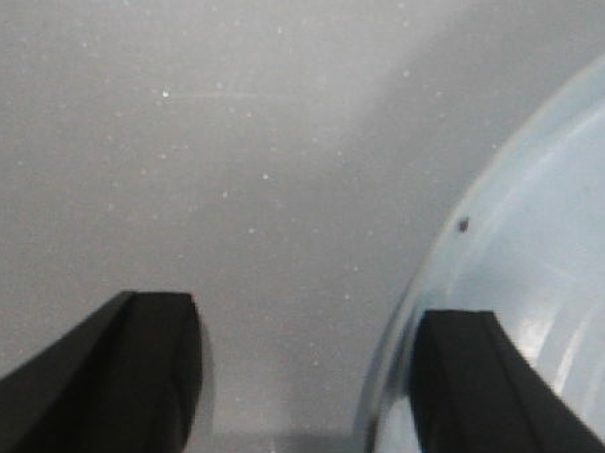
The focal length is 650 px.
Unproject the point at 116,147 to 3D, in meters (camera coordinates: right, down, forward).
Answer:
(-0.034, -0.014, 0.118)

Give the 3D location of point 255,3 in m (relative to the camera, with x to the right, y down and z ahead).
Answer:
(-0.008, -0.040, 0.116)

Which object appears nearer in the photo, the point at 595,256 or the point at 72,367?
the point at 72,367

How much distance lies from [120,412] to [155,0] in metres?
0.071

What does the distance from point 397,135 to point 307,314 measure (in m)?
0.038

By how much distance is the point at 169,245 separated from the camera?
12.1 centimetres

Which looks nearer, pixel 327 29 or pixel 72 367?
pixel 72 367

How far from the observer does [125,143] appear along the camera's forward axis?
11.8 centimetres

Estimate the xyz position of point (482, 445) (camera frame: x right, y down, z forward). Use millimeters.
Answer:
(22, 27, 81)

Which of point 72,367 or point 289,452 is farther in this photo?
point 289,452

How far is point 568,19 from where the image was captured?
121mm

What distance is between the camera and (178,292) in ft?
0.399

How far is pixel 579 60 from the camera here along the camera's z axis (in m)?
0.122

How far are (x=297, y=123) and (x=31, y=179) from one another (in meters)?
0.049

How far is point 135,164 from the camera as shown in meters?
0.118

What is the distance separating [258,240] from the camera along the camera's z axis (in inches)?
4.80

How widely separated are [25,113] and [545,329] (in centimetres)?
10.3

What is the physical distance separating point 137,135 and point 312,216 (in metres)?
0.035

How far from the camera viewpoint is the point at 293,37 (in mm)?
118

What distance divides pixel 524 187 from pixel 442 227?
0.055 ft

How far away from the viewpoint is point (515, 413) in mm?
87
